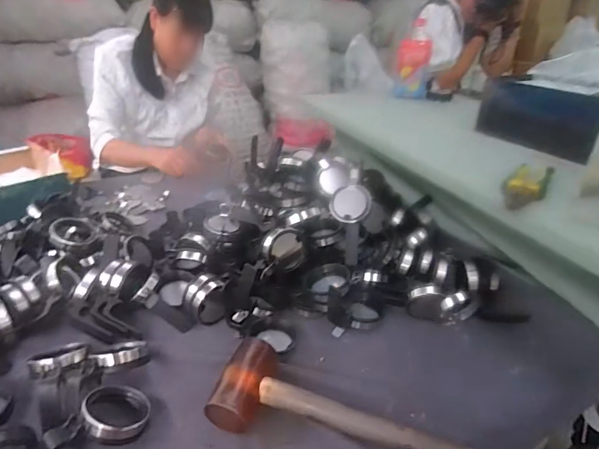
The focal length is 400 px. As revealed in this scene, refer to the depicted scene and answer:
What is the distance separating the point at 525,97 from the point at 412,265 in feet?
1.542

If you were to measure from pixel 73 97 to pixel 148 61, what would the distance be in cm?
142.9

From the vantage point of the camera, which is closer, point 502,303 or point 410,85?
point 502,303

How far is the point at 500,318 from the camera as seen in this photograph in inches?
23.57

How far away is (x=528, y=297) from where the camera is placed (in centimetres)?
59.5

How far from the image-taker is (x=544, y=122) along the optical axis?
2.617 ft

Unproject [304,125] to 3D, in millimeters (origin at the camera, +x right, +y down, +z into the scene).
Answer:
(27, -570, 2322)

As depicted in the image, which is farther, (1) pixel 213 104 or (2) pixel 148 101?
(1) pixel 213 104

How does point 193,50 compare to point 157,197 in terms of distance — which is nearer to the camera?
point 157,197

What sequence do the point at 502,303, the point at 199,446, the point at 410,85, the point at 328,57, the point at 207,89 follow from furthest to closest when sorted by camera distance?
the point at 328,57 > the point at 207,89 > the point at 410,85 > the point at 502,303 > the point at 199,446

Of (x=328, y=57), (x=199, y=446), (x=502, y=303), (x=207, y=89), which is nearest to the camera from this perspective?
(x=199, y=446)

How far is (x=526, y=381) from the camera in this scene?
53.1cm

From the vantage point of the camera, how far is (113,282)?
23.98 inches

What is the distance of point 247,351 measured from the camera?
50.6 centimetres

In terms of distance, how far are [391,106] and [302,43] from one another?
142.2cm

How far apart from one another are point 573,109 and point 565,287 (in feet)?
1.084

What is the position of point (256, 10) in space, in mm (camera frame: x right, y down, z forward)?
(-273, -1355, 2547)

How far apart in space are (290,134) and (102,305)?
1917 millimetres

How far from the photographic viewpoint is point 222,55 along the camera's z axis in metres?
2.428

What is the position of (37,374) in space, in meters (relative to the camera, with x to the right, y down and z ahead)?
(-0.310, 0.177, 0.477)

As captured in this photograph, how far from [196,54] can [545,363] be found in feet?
3.859

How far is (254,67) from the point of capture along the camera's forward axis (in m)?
2.725

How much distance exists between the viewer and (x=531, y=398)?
53.6 centimetres
